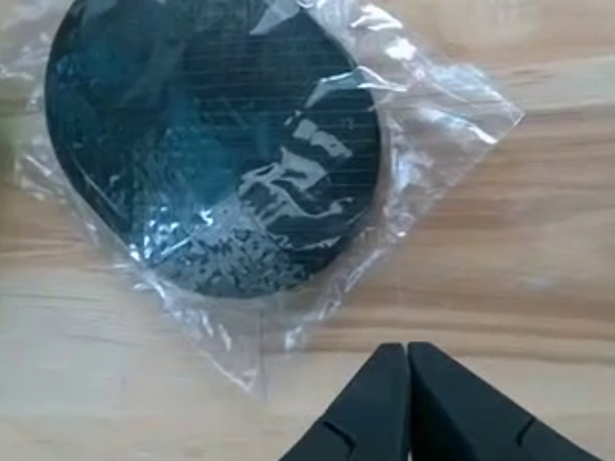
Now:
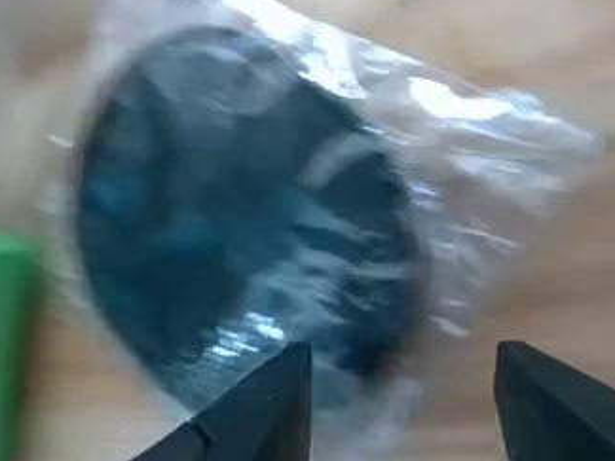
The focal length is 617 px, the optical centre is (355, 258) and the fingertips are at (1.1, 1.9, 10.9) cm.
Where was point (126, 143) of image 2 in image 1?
[116, 31]
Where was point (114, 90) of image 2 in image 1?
out of view
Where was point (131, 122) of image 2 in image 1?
[125, 13]
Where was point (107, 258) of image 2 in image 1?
[82, 133]
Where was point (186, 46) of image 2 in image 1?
out of view
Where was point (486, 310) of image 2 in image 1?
[422, 221]
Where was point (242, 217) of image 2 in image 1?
[233, 120]
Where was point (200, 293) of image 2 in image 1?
[181, 177]
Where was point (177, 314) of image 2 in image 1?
[154, 192]
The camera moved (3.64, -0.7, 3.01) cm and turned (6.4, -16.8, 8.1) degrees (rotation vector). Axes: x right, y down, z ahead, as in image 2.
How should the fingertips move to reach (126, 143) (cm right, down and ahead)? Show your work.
Same point in image 1: (116, 31)
Lens distortion: small
Without the rotation = (116, 31) rotated by (-6.4, 16.8, -8.1) degrees = (290, 139)
Parallax in x = 290 - 126 = 164 px
Pixels from centre = 290 - 355 = -65 px
Depth = (focal length * move right - pixels from centre * move ahead) / parallax = (617 * 3.64 - (-65) * 3.01) / 164 = (2245.88 - (-195.65)) / 164 = 2441.53 / 164 = 14.9 cm
Right of the camera = (x - centre x) * depth / focal length = (126 - 355) * 14.9 / 617 = -5.5 cm
Down from the camera = (y - centre y) * depth / focal length = (143 - 258) * 14.9 / 617 = -2.8 cm
Offset = (right, down, depth) - fingertips = (-5.5, -2.8, 14.9) - (1.1, 1.9, 10.9) = (-6.6, -4.7, 4.0) cm
Would the fingertips close on that exact spot? no
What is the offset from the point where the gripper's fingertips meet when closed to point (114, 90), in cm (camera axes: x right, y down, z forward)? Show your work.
Same point in image 1: out of view, so can't triangulate
Depth by eye: about 14.7 cm
Right of the camera = (x - centre x) * depth / focal length = (114 - 355) * 14.7 / 617 = -5.7 cm
Down from the camera = (y - centre y) * depth / focal length = (90 - 258) * 14.7 / 617 = -4.0 cm
Offset = (right, down, depth) - fingertips = (-5.7, -4.0, 14.7) - (1.1, 1.9, 10.9) = (-6.8, -5.9, 3.8) cm
Would the fingertips close on that exact spot? no
